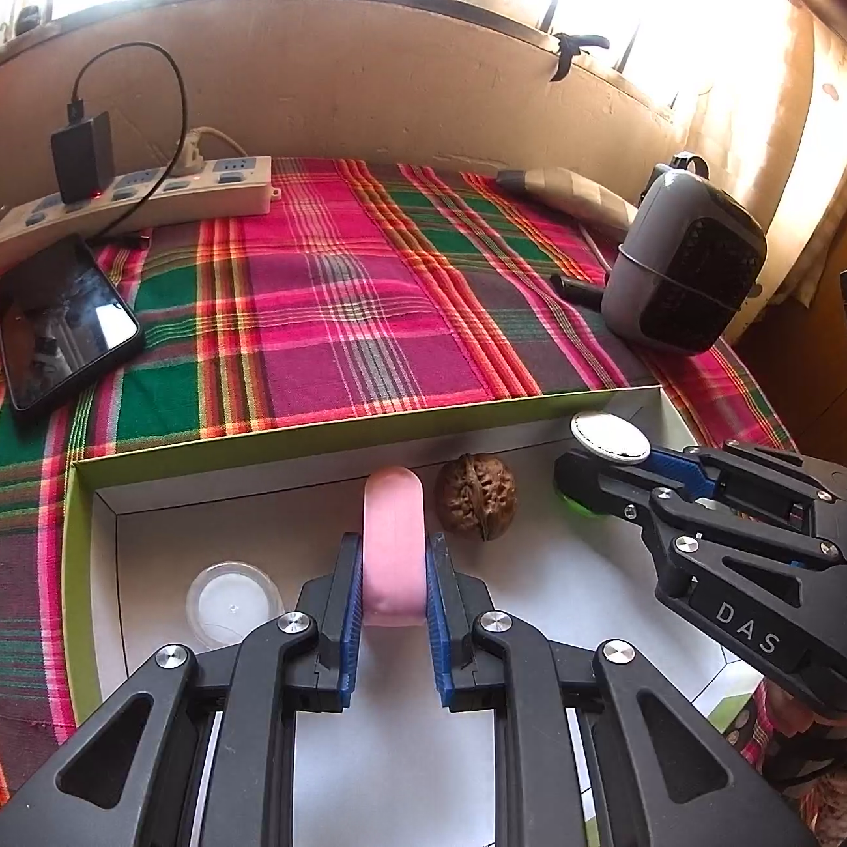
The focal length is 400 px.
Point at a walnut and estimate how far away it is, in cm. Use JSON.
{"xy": [477, 496], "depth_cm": 12.4}
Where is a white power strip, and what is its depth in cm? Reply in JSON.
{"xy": [129, 197], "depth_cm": 19.8}
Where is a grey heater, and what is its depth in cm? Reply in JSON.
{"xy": [683, 268], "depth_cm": 18.0}
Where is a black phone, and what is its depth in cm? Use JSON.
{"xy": [64, 323], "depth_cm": 14.6}
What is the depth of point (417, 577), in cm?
10.4
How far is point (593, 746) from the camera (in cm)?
5.1
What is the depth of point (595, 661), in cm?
6.3
